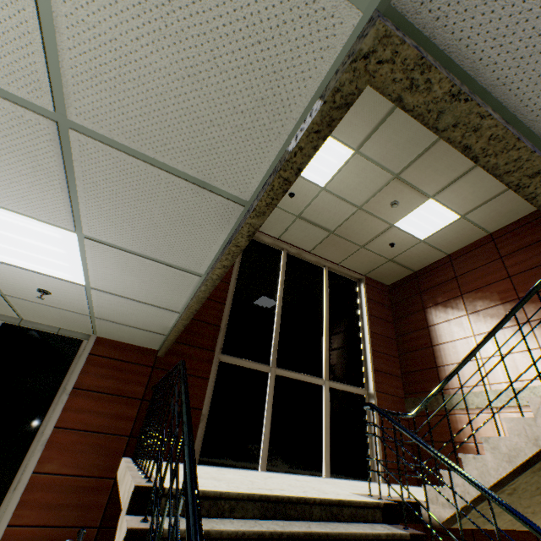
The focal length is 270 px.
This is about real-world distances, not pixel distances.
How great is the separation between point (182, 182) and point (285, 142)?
63 cm

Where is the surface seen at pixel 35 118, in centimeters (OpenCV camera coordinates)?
(-114, -73, 131)

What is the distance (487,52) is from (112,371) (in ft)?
17.1

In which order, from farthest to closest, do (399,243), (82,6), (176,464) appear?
(399,243)
(176,464)
(82,6)

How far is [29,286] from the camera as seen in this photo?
2998 mm

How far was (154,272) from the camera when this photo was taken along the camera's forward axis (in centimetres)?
244

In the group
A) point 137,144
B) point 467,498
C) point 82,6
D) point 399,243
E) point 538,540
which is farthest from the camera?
point 399,243

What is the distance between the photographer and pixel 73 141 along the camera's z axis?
139cm

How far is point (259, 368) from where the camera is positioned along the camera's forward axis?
557 centimetres

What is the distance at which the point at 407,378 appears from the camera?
6941mm

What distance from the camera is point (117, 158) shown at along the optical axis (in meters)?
1.45

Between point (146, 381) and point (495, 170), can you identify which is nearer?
point (495, 170)

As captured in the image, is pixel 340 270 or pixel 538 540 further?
pixel 340 270

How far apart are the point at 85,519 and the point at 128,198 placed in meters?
4.29

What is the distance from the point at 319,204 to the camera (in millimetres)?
6133

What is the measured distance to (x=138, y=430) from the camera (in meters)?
4.09

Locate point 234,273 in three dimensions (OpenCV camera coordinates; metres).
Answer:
(-0.81, 0.07, 6.12)

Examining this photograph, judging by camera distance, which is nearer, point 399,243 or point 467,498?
point 467,498

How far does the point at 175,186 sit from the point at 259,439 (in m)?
4.98

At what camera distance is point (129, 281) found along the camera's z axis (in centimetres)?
263

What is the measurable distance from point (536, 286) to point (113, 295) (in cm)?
469

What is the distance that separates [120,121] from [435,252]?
7636 mm

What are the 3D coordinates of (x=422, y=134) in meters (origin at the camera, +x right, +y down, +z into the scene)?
(2.58, -2.30, 4.59)
